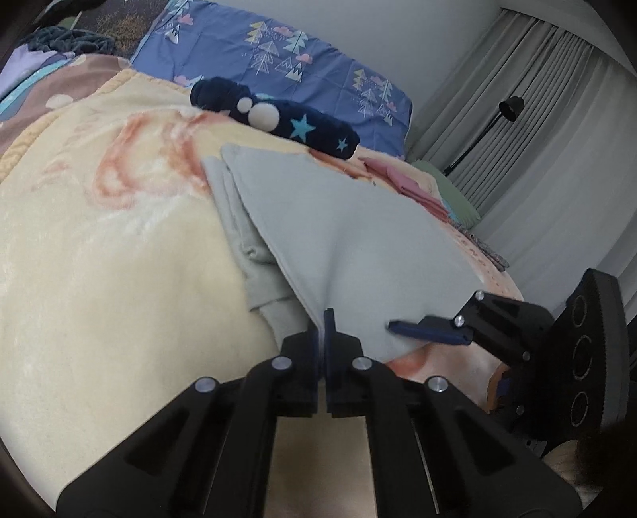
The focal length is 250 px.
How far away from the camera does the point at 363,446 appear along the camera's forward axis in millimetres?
114

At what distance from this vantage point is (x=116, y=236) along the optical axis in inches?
4.78

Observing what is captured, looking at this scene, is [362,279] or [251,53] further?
[251,53]

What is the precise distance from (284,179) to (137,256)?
0.576ft

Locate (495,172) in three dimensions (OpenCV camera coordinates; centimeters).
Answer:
(103.6, -47.0, 110.2)

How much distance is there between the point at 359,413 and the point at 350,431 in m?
0.075

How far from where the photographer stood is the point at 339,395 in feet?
0.233

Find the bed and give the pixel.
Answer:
(100, 259)

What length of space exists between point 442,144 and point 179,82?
158.1 cm

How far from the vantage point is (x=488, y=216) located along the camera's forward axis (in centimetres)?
116.6

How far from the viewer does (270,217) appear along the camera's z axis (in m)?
0.193

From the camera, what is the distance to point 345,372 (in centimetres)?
8.1

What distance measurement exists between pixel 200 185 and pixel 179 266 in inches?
3.95

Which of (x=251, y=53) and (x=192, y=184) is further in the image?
(x=251, y=53)

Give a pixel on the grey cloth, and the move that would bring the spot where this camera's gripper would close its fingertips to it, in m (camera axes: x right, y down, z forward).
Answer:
(350,239), offset (0.030, -0.047, 0.100)

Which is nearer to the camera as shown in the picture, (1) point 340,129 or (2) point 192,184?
(2) point 192,184

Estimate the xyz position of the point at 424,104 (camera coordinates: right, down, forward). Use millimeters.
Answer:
(807, -1133, 1490)

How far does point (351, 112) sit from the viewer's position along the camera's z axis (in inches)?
43.75

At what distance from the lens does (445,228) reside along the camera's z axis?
1.797 feet
